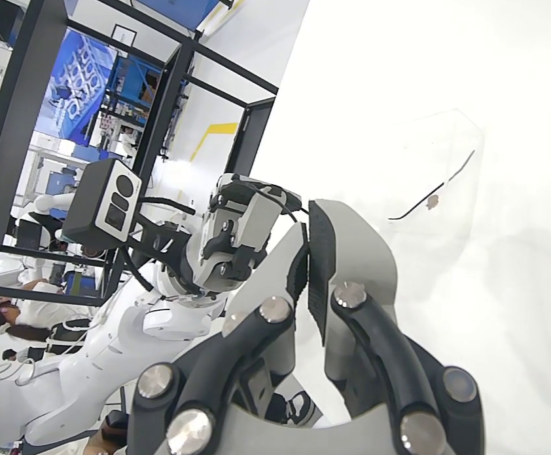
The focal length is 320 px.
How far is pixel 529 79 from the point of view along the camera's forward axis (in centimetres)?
21.7

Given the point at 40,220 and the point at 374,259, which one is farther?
the point at 40,220

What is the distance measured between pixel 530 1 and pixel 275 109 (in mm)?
440

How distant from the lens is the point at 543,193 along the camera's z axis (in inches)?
7.77

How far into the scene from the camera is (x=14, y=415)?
0.438 metres

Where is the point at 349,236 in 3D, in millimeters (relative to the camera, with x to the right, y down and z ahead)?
(23, 4, 98)

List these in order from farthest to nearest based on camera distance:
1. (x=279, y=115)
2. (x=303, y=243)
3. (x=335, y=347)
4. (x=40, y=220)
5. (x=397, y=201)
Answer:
(x=40, y=220), (x=279, y=115), (x=397, y=201), (x=303, y=243), (x=335, y=347)

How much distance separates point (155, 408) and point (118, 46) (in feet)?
4.307

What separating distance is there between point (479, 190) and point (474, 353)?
0.125m

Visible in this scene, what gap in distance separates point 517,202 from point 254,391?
23.3 cm

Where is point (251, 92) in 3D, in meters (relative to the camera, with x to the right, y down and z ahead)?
(-0.195, -0.987, 2.351)

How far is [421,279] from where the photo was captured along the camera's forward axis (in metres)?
0.268

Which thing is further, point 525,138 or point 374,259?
point 525,138

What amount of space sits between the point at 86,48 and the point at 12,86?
3680 millimetres

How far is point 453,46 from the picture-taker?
28.7cm

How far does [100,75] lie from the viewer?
3748mm

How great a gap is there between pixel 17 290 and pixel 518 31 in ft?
3.078

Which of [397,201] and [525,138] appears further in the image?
[397,201]

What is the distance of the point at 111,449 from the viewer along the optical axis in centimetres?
80.9

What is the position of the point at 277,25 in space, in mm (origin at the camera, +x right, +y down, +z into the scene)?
(-10, -1547, 2359)

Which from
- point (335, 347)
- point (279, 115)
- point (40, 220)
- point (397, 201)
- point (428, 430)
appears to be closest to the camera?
point (428, 430)

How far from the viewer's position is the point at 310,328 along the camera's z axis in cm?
38.6

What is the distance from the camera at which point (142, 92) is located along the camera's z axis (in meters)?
3.951
